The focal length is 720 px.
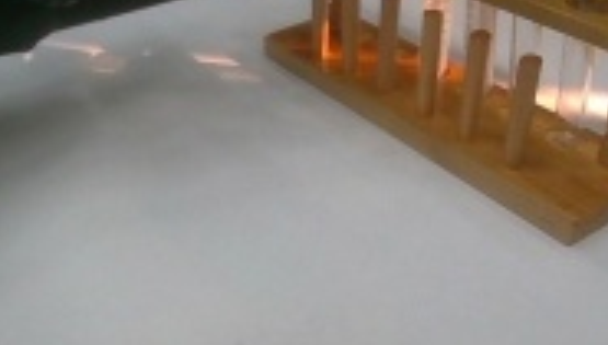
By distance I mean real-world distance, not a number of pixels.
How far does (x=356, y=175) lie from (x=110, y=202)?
12.6 centimetres

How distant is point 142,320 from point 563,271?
179 mm

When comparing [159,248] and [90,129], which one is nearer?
[159,248]

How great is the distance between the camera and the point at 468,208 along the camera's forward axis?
1.147 ft

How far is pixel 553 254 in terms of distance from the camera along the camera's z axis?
1.064 ft

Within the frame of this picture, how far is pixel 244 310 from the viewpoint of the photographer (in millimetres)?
294

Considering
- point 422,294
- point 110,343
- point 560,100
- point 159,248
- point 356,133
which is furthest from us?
point 356,133

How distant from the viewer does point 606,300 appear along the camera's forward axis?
301mm

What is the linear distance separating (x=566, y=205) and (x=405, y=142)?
0.094m

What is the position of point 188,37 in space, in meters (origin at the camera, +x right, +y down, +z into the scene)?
(-0.083, -0.096, 0.507)

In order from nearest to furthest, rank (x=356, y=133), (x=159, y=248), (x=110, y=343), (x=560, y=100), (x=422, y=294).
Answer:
(x=110, y=343) → (x=422, y=294) → (x=159, y=248) → (x=560, y=100) → (x=356, y=133)

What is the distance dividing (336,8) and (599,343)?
25.3cm

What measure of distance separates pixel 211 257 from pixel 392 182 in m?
0.103

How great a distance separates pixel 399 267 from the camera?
31.6cm

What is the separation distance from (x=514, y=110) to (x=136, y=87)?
0.232m

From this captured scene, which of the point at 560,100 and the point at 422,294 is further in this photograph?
the point at 560,100

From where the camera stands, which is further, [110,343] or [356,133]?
[356,133]

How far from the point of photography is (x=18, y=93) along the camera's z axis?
0.444 m

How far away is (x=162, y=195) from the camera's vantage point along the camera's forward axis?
358mm

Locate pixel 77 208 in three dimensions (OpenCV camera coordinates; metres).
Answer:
(-0.114, 0.018, 0.349)

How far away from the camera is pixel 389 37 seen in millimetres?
393

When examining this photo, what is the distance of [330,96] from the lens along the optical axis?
436 mm

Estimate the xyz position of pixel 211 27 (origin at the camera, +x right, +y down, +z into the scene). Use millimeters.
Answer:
(-68, -105, 519)
